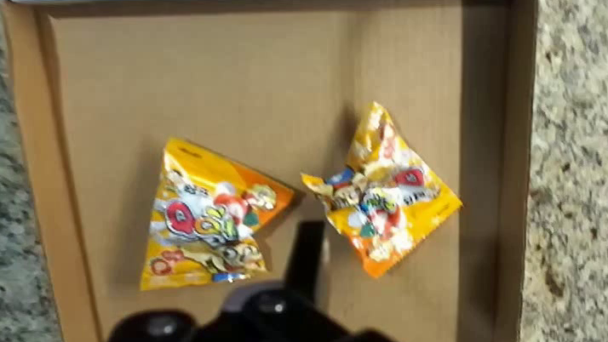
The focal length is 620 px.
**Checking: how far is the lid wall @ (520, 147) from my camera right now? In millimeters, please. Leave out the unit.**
429

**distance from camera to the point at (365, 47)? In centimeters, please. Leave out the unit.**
43

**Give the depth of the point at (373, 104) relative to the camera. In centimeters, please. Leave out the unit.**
43

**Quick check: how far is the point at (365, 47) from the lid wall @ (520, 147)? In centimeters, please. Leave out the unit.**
13

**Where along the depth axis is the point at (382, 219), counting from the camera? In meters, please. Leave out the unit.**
0.45

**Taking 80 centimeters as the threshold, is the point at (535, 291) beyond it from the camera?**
No.

